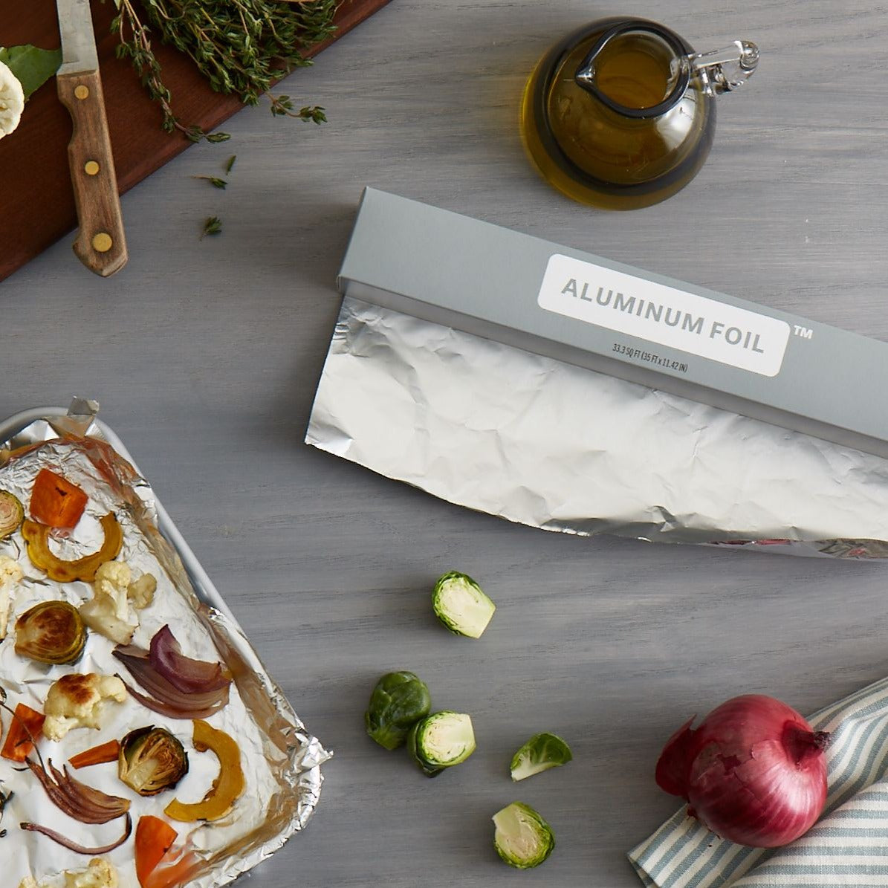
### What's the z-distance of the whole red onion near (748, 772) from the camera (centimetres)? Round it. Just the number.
68

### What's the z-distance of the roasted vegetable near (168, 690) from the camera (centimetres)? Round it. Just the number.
68

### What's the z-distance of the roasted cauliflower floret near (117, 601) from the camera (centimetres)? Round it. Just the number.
68

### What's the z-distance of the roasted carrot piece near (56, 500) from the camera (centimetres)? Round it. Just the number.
68

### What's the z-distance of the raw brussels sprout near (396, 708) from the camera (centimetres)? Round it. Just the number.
70

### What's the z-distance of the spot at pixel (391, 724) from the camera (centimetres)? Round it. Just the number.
70

